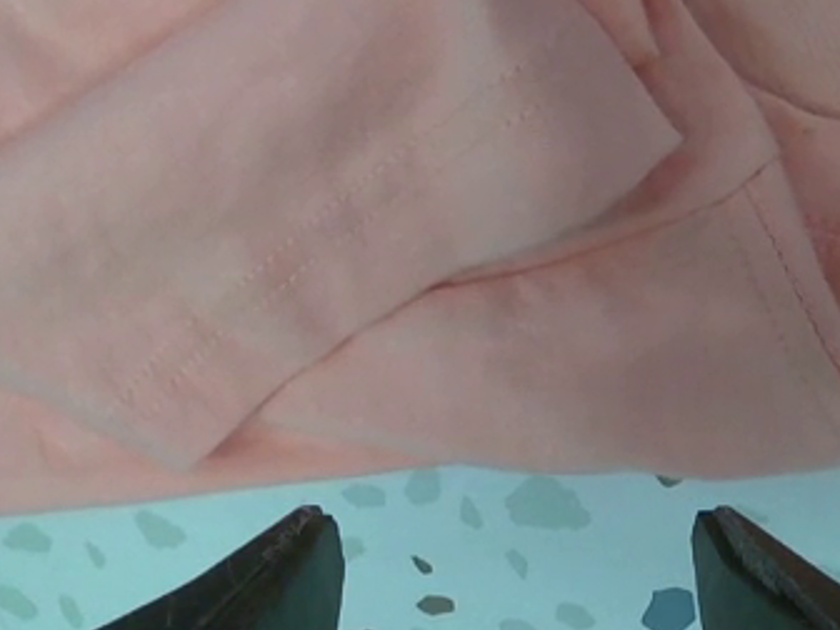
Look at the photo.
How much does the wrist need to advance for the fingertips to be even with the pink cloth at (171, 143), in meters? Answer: 0.072
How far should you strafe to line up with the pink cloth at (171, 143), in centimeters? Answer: left 6.4
